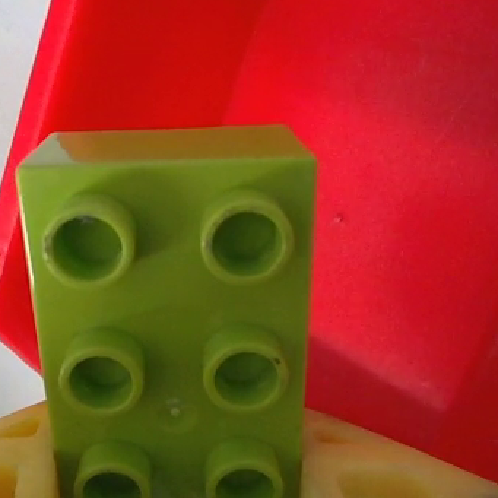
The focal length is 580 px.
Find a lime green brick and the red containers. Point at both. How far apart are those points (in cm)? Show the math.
Lime green brick: pixel (170, 346), depth ≈ 6.6 cm
Red containers: pixel (411, 142), depth ≈ 16.2 cm
Gap across the image ≈ 7.8 cm
Depth gap = 16.2 - 6.6 = 9.6 cm
Distance = sqrt(gap across the image^2 + depth gap^2) = sqrt(7.8^2 + 9.6^2) = 12.4 cm
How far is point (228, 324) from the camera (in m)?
0.065
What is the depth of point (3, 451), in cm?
7.4
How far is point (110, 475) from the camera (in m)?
0.072
